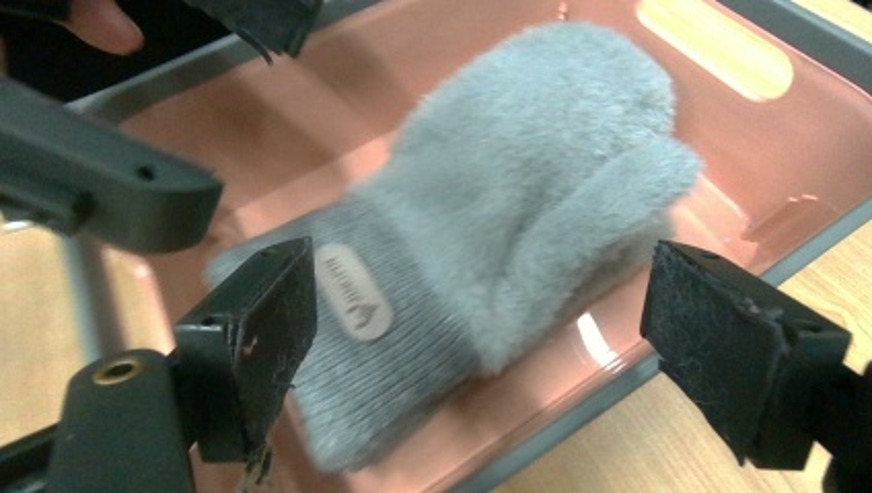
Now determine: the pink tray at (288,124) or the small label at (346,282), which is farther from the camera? the pink tray
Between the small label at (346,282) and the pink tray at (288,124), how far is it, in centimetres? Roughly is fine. about 12 centimetres
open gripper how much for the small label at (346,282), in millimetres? about 16 millimetres
